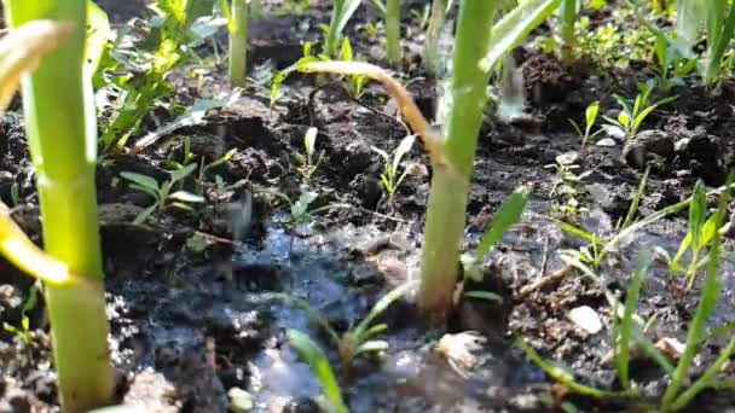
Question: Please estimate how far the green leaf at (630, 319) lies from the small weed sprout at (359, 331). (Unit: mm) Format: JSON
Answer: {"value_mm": 77}

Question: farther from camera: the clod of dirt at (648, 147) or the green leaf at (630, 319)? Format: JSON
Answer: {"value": "clod of dirt"}

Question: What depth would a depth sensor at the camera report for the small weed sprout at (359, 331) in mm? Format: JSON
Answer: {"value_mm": 347}

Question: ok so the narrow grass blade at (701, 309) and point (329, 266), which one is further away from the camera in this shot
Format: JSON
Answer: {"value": "point (329, 266)"}

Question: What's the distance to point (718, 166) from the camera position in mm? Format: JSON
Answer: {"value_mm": 477}

